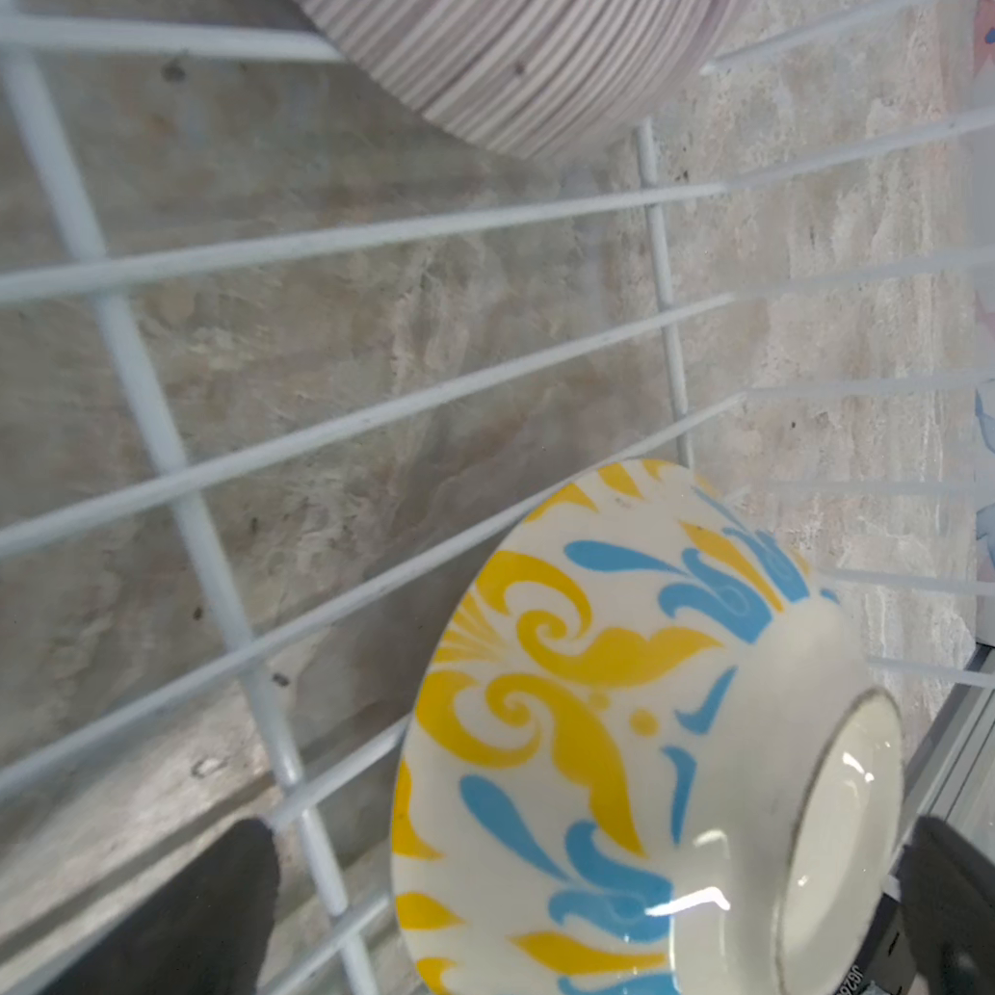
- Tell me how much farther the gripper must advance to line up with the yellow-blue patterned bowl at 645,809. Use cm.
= 0.5
